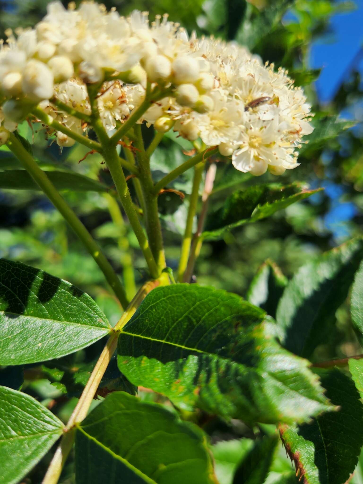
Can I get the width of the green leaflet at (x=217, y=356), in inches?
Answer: Approx. 0.8 inches.
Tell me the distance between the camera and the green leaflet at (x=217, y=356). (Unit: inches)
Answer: Approx. 4.5 inches.
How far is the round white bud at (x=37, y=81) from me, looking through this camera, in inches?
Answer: Approx. 4.3 inches.
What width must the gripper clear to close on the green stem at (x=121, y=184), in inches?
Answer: Approx. 0.1 inches.
